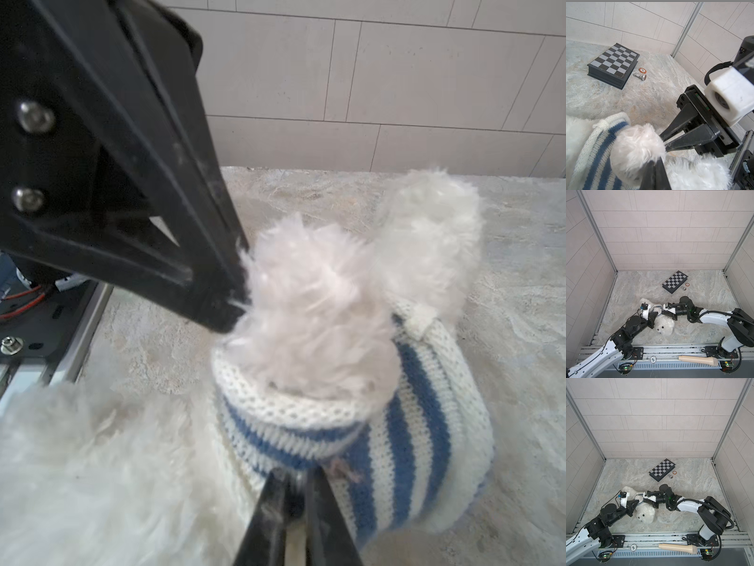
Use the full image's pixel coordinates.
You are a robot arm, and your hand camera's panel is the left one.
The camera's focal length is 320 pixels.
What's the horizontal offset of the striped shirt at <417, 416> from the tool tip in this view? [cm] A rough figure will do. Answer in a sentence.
The left-right offset of the striped shirt at <417, 416> with respect to the end effector is 4 cm right.
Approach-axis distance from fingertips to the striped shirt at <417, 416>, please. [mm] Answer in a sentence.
The along-axis distance from the fingertips to the striped shirt at <417, 416> works out to 18 mm.
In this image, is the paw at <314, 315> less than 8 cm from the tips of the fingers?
yes
